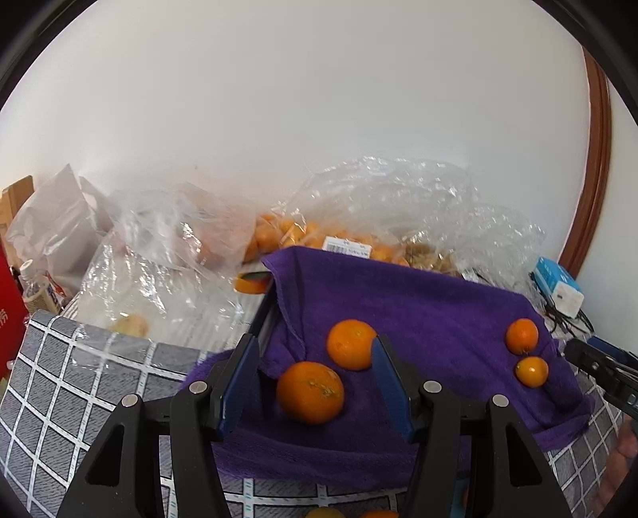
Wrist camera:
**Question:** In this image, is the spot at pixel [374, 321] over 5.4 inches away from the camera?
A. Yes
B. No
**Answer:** A

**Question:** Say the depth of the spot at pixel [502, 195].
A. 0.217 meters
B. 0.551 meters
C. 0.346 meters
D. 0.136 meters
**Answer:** C

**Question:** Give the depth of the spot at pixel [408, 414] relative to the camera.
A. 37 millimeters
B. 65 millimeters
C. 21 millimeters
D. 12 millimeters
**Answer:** B

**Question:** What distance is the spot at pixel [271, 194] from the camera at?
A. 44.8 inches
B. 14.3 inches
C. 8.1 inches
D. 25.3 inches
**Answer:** B

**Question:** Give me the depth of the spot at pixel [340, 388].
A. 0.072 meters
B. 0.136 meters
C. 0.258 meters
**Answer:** B

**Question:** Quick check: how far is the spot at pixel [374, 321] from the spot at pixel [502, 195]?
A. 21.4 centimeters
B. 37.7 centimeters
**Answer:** B

